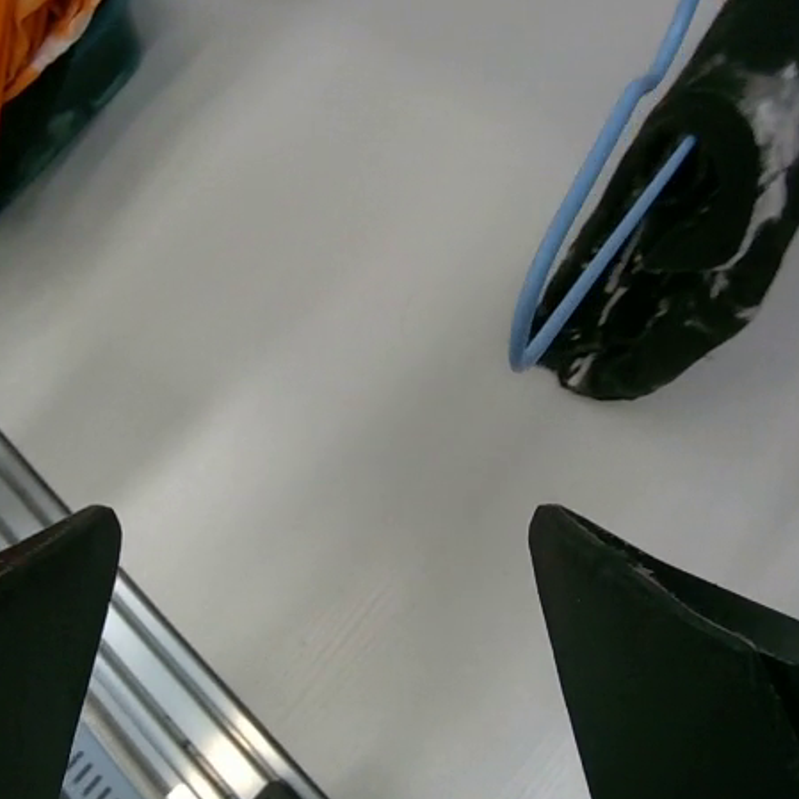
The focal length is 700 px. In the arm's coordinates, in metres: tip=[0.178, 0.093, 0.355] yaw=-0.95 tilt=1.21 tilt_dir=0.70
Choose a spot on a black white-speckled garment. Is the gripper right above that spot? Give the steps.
Black white-speckled garment: at (769, 89)
Going straight down, the gripper lands at: (430, 622)
Error right in the picture ≈ 0.130 m
Error up in the picture ≈ 0.139 m
Picture right, in the arm's axes = (cos(yaw), sin(yaw)) = (cos(-0.95), sin(-0.95)) = (0.582, -0.813)
Picture up, in the arm's axes = (-sin(yaw), cos(yaw)) = (0.813, 0.582)
Move = error right · picture right + error up · picture up = 0.130 · (0.582, -0.813) + 0.139 · (0.813, 0.582) = (0.189, -0.025) m
Target = tip + move = (0.178, 0.093) + (0.189, -0.025) = (0.367, 0.068) m
Length of the move = √(0.189² + (-0.025)²) = 0.191 m
Lined up (within 0.02 m)? 0.191 ≥ 0.02, so no
